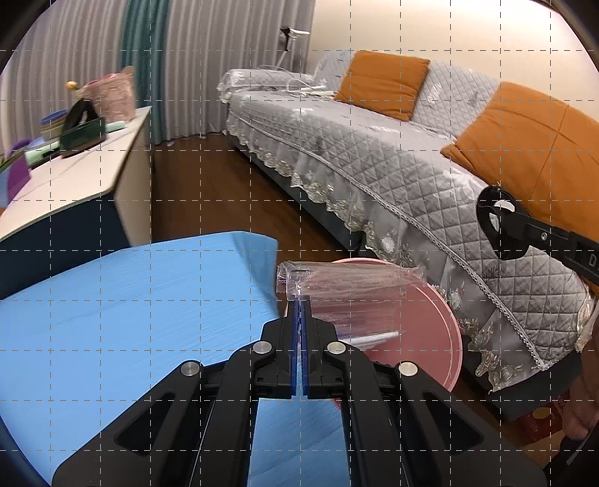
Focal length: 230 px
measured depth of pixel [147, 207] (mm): 507
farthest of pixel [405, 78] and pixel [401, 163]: pixel [405, 78]
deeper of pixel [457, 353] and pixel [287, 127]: pixel [287, 127]
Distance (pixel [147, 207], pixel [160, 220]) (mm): 349
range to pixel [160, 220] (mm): 813
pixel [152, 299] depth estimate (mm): 207
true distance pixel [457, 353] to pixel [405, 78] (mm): 1201
